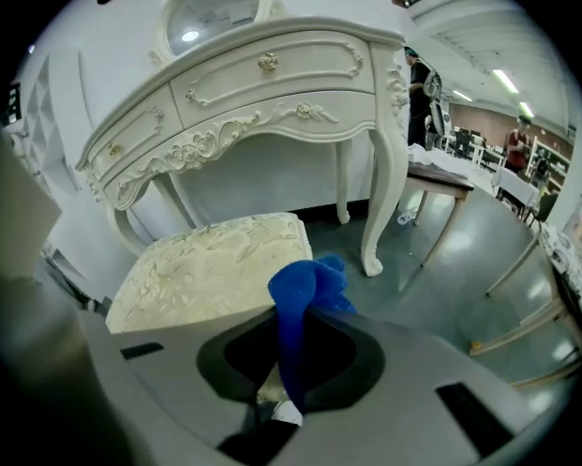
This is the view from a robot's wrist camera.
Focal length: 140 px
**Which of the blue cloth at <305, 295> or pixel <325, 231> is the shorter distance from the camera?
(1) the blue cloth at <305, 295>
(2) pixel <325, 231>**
1

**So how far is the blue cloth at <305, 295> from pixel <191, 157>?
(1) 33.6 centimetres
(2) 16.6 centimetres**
1

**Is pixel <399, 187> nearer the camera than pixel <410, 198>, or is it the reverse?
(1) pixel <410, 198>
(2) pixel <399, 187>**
2

